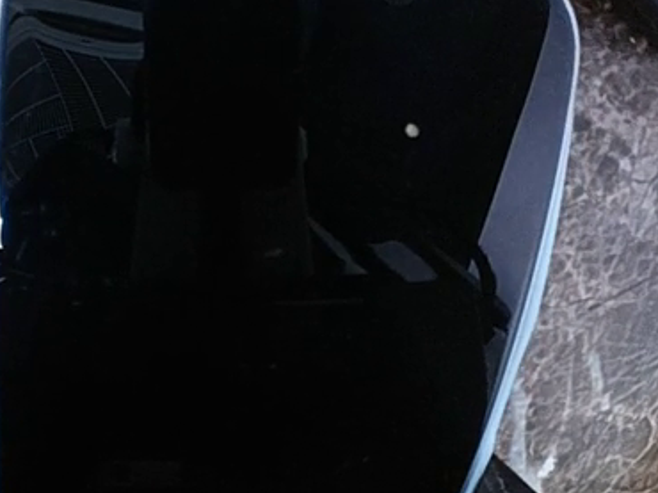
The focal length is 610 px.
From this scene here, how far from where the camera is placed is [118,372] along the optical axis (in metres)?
0.077

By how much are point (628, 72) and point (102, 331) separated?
9.3 centimetres

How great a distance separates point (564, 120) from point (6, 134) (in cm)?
7.5

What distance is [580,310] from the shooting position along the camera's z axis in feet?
0.335

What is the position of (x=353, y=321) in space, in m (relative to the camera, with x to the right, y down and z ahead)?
(0.003, 0.010, 0.082)

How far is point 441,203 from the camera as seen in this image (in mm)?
81

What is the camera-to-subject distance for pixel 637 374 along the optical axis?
108mm

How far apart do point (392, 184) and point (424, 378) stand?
29 millimetres

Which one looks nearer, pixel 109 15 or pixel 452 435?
pixel 109 15

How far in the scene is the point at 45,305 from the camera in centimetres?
7.4

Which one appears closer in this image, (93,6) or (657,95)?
(93,6)

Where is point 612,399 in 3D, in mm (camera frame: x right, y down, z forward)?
(55, 30, 108)

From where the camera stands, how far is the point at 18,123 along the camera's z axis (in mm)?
67

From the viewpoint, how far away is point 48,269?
7.3cm

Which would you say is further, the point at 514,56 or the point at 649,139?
the point at 649,139

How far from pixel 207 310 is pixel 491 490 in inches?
2.15

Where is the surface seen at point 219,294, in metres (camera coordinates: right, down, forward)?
(-0.014, 0.006, 0.077)

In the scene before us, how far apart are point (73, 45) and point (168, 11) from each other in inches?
0.48

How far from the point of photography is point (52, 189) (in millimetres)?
70

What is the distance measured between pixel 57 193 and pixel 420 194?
0.153 feet

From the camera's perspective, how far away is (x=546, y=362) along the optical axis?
103mm
